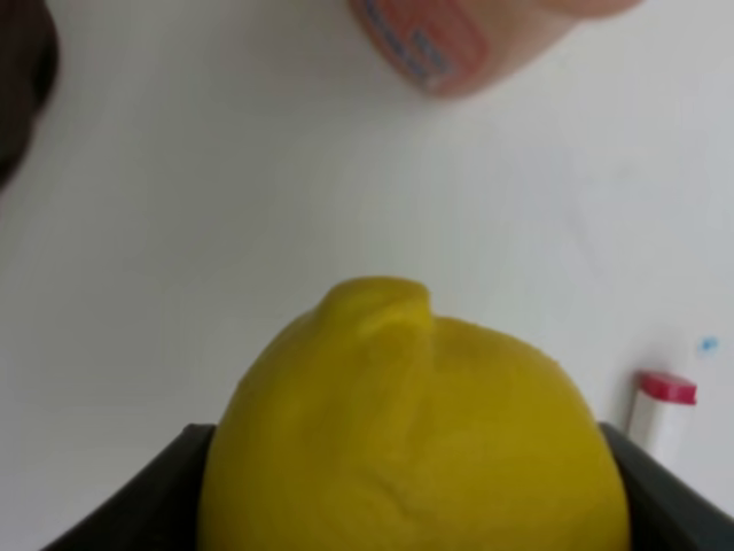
Prompt: Which side of the jaws is the bottle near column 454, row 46 on in the picture, left or right?
Response: right

Prompt: Would the gripped yellow lemon be close enough for the gripper fingertips to reach if they can move at most 10 centimetres in a straight line? (Y/N)
Response: Y

Prompt: Imagine the robot picked up the bottle and placed it at the gripped yellow lemon. Would it have moved the object closer to the camera or farther from the camera?
Response: closer

Prompt: in the photo, does the gripped yellow lemon have to go down or up to get to the bottle?
Response: up

